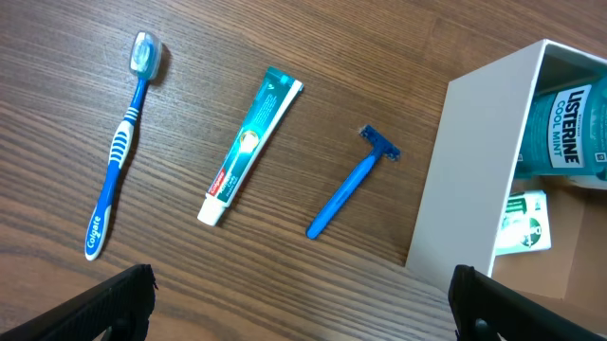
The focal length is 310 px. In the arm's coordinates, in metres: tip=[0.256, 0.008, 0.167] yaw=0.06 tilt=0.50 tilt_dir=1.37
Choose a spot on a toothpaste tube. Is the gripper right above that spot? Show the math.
Toothpaste tube: at (281, 88)
Spot straight below the gripper: (275, 213)
Gap right in the picture: about 0.004 m
Gap up in the picture: about 0.108 m
Picture right, in the arm's axes = (cos(yaw), sin(yaw)) = (cos(0.06), sin(0.06)) = (0.998, 0.060)
Picture up, in the arm's axes = (-sin(yaw), cos(yaw)) = (-0.060, 0.998)
Move = gap right * picture right + gap up * picture up = 0.004 * (0.998, 0.060) + 0.108 * (-0.060, 0.998) = (-0.002, 0.108) m
Target = tip + move = (0.256, 0.008) + (-0.002, 0.108) = (0.254, 0.116) m
Length of the move = sqrt((-0.002)^2 + 0.108^2) = 0.108 m
Lined up (within 0.02 m)? 0.108 >= 0.02, so no
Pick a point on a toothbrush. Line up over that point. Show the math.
Toothbrush: at (146, 51)
Spot straight below the gripper: (275, 213)
Gap right in the picture: about -0.101 m
Gap up in the picture: about 0.129 m
Picture right, in the arm's axes = (cos(yaw), sin(yaw)) = (cos(0.06), sin(0.06)) = (0.998, 0.060)
Picture up, in the arm's axes = (-sin(yaw), cos(yaw)) = (-0.060, 0.998)
Move = gap right * picture right + gap up * picture up = -0.101 * (0.998, 0.060) + 0.129 * (-0.060, 0.998) = (-0.109, 0.123) m
Target = tip + move = (0.256, 0.008) + (-0.109, 0.123) = (0.147, 0.131) m
Length of the move = sqrt((-0.109)^2 + 0.123^2) = 0.164 m
Lined up to begin with (within 0.02 m)? 0.164 >= 0.02, so no
